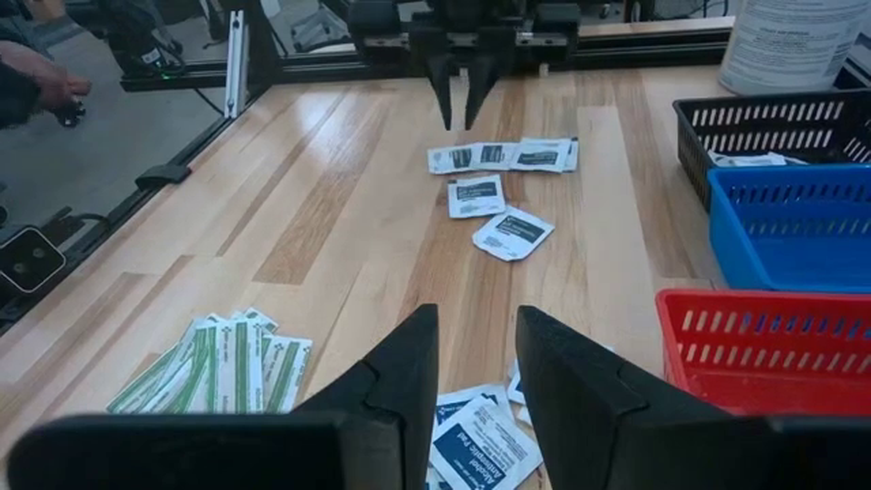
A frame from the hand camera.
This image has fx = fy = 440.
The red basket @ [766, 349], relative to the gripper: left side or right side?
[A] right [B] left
[A] right
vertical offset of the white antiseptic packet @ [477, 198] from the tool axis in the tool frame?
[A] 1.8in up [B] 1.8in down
[B] 1.8in down
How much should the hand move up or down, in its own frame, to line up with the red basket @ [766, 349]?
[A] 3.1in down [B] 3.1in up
[A] 3.1in down
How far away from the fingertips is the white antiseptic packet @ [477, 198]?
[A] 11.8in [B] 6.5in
[A] 11.8in
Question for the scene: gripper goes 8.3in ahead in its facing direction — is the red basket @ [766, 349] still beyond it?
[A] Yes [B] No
[B] No
